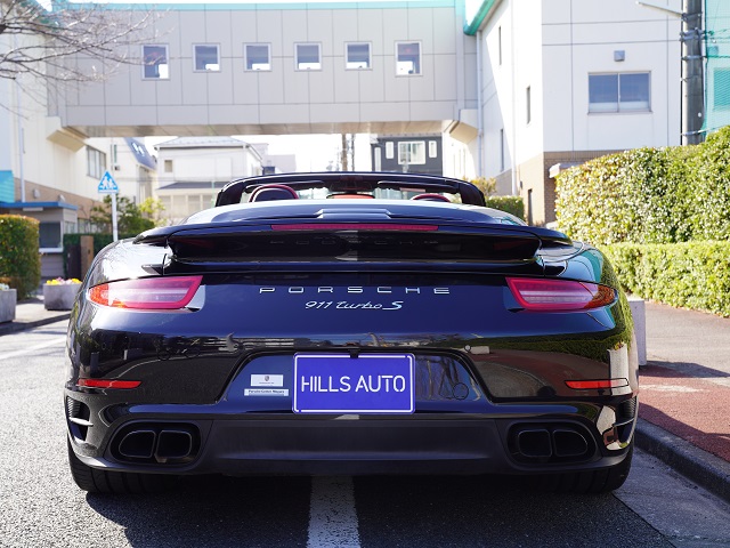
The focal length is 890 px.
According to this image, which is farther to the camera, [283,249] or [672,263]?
[672,263]

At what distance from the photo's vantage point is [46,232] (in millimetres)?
34281

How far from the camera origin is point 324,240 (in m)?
3.04

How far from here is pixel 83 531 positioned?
128 inches

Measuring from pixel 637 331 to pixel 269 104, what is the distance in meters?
27.1

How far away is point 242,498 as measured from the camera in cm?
368

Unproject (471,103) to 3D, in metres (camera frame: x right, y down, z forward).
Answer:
(3.99, -6.38, 33.16)

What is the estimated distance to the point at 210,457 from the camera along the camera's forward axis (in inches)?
115

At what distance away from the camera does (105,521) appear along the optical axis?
3.38 metres

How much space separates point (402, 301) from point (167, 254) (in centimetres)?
85

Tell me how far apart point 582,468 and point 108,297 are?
5.73ft

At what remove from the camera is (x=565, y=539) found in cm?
317

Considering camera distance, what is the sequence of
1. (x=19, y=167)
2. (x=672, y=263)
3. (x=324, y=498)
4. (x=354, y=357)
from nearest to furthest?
1. (x=354, y=357)
2. (x=324, y=498)
3. (x=672, y=263)
4. (x=19, y=167)

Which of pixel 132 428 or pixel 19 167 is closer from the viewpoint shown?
pixel 132 428

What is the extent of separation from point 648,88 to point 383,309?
2456 cm

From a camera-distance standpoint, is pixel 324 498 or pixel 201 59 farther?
pixel 201 59

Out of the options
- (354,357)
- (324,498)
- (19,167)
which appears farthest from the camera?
(19,167)

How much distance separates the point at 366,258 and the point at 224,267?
0.49 metres

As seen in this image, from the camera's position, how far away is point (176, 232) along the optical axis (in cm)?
308

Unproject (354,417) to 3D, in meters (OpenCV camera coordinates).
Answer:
(-0.04, 0.46, 2.88)

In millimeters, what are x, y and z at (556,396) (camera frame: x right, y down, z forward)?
(642, 412, 2979)

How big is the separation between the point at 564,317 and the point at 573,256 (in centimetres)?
32

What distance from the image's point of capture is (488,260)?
10.0 feet
